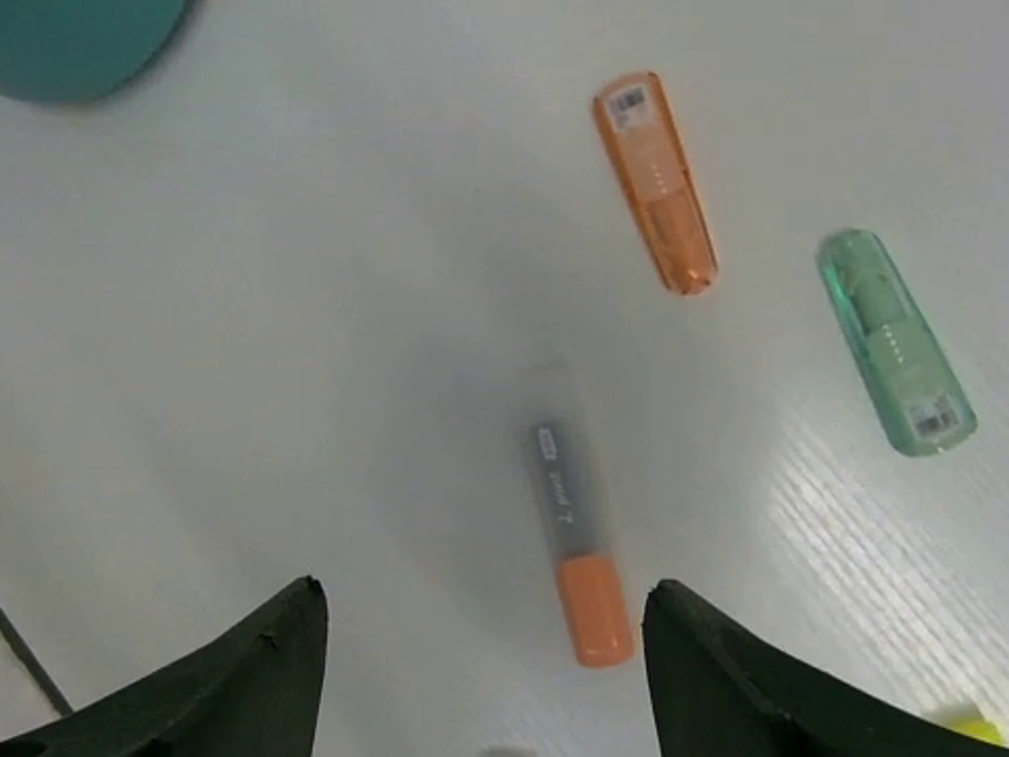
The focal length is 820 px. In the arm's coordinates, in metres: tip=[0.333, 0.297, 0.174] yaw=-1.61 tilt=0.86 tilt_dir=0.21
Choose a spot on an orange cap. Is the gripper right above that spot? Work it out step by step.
Orange cap: at (591, 580)
Going straight down, the gripper lands at: (615, 516)
Offset right in the image ≈ -0.007 m
Offset up in the image ≈ -0.023 m
Image right, in the arm's axes = (cos(yaw), sin(yaw)) = (cos(-1.61), sin(-1.61)) = (-0.039, -0.999)
Image up, in the arm's axes = (-sin(yaw), cos(yaw)) = (0.999, -0.039)
Move = offset right × image right + offset up × image up = -0.007 × (-0.039, -0.999) + (-0.023) × (0.999, -0.039) = (-0.023, 0.008) m
New position = tip + move = (0.333, 0.297) + (-0.023, 0.008) = (0.310, 0.305) m
Length of the move = √((-0.023)² + 0.008²) = 0.024 m
Lined up (within 0.02 m)? 0.024 ≥ 0.02, so no
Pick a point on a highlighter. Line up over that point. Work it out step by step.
Highlighter: at (561, 468)
Going straight down, the gripper lands at: (615, 516)
Offset right in the image ≈ -0.020 m
Offset up in the image ≈ 0.019 m
Image right, in the arm's axes = (cos(yaw), sin(yaw)) = (cos(-1.61), sin(-1.61)) = (-0.039, -0.999)
Image up, in the arm's axes = (-sin(yaw), cos(yaw)) = (0.999, -0.039)
Move = offset right × image right + offset up × image up = -0.020 × (-0.039, -0.999) + 0.019 × (0.999, -0.039) = (0.020, 0.019) m
New position = tip + move = (0.333, 0.297) + (0.020, 0.019) = (0.353, 0.316) m
Length of the move = √(0.020² + 0.019²) = 0.028 m
Lined up to begin with (within 0.02 m)? 0.028 ≥ 0.02, so no
